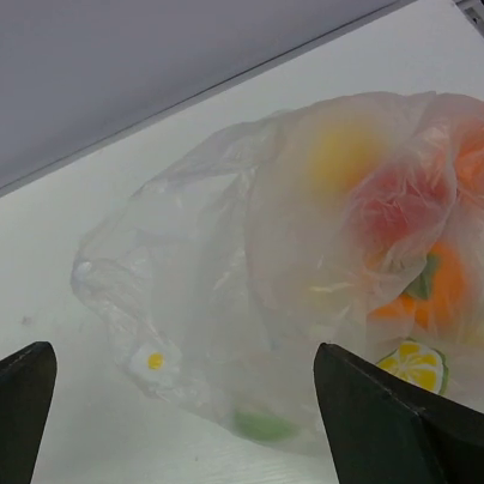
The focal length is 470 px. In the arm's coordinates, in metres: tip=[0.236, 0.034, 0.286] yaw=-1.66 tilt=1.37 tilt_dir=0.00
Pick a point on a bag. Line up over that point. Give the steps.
Bag: pixel (387, 227)
Spot straight below the gripper: (336, 466)
Gap right in the picture ≈ 0.071 m
Gap up in the picture ≈ 0.115 m
Picture right, in the arm's axes = (cos(yaw), sin(yaw)) = (cos(-1.66), sin(-1.66)) = (-0.089, -0.996)
Picture up, in the arm's axes = (-sin(yaw), cos(yaw)) = (0.996, -0.089)
Move = gap right · picture right + gap up · picture up = 0.071 · (-0.089, -0.996) + 0.115 · (0.996, -0.089) = (0.108, -0.081) m
Goal = tip + move = (0.236, 0.034) + (0.108, -0.081) = (0.344, -0.047) m
Length of the move = √(0.108² + (-0.081)²) = 0.135 m
Lined up before the move (within 0.02 m)? 0.135 ≥ 0.02, so no
